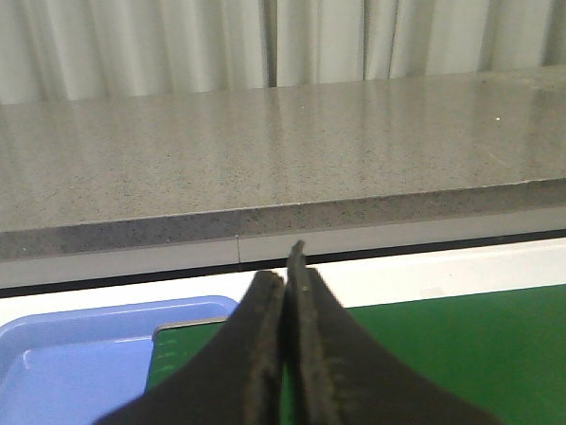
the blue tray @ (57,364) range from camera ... 49 cm
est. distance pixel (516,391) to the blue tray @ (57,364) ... 43 cm
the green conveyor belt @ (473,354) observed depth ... 38 cm
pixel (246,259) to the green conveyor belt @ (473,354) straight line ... 32 cm
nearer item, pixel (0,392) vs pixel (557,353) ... Pixel (557,353)
